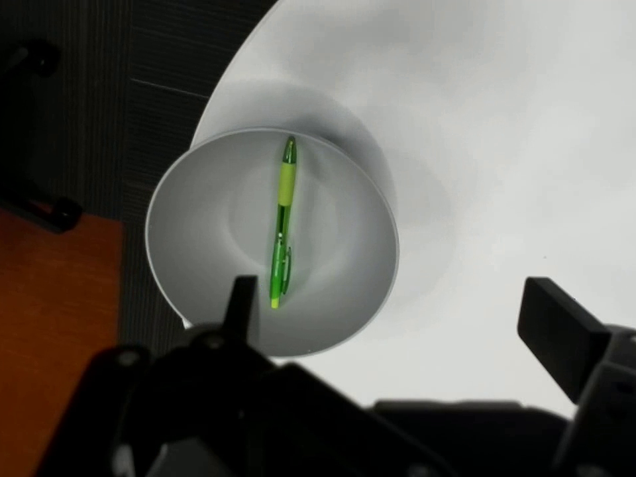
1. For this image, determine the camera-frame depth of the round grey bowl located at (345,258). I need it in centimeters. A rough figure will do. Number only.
38
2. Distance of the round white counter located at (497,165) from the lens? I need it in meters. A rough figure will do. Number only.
0.36
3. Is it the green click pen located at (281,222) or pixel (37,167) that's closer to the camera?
green click pen located at (281,222)
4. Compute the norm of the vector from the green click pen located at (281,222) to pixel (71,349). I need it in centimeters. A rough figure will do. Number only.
133
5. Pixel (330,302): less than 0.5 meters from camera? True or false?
true
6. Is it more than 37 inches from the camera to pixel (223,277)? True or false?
false
